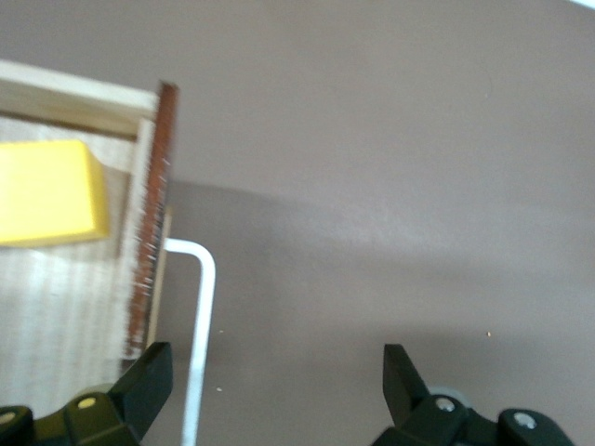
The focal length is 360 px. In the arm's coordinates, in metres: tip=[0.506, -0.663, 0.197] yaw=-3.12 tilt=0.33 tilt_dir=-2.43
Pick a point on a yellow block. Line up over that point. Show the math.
Yellow block: at (52, 188)
Going straight down, the gripper lands at: (239, 314)
Error right in the image ≈ -0.108 m
Error up in the image ≈ 0.086 m
Image right, in the arm's axes = (cos(yaw), sin(yaw)) = (cos(-3.12), sin(-3.12)) = (-1.000, -0.022)
Image up, in the arm's axes = (-sin(yaw), cos(yaw)) = (0.022, -1.000)
Move = error right × image right + error up × image up = -0.108 × (-1.000, -0.022) + 0.086 × (0.022, -1.000) = (0.110, -0.084) m
New position = tip + move = (0.506, -0.663) + (0.110, -0.084) = (0.616, -0.747) m
Distance to move = √(0.110² + (-0.084)²) = 0.138 m
Already lined up (within 0.02 m)? 0.138 ≥ 0.02, so no
